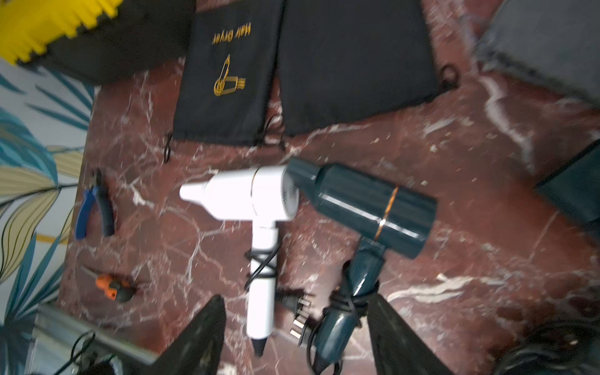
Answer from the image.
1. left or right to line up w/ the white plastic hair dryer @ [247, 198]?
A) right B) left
B
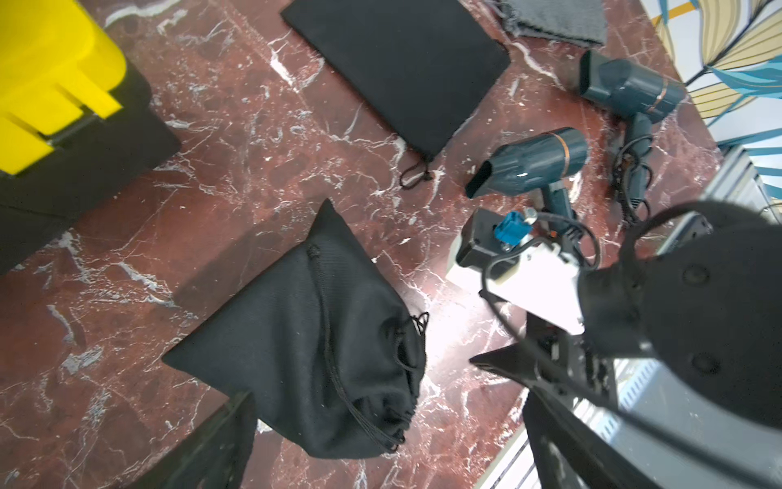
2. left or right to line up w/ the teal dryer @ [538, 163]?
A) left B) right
B
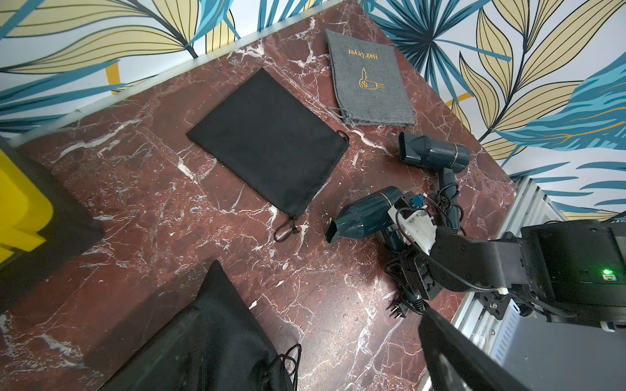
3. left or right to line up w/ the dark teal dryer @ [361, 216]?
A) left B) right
B
